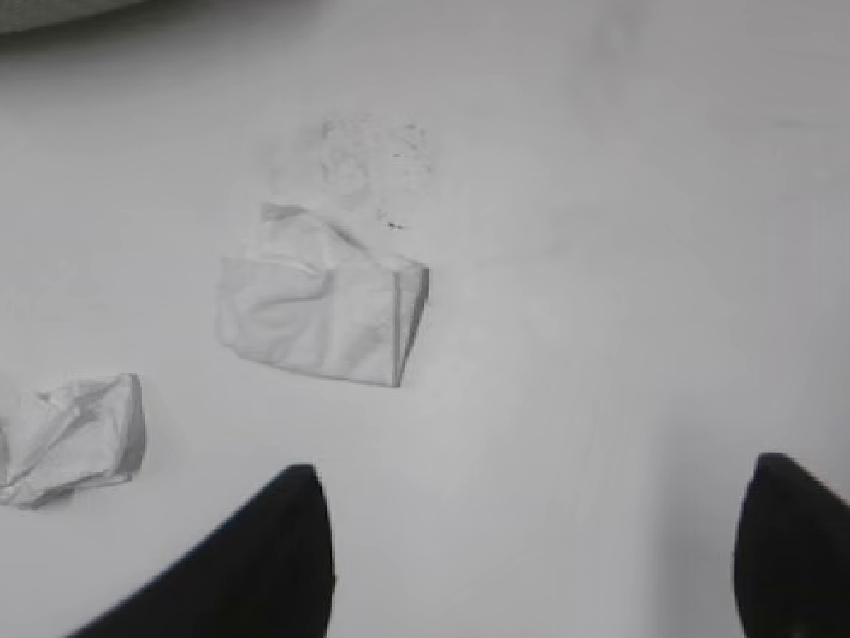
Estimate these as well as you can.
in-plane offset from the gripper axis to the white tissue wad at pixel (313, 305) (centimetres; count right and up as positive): (-7, -3)
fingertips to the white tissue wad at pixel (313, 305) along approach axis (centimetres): 17
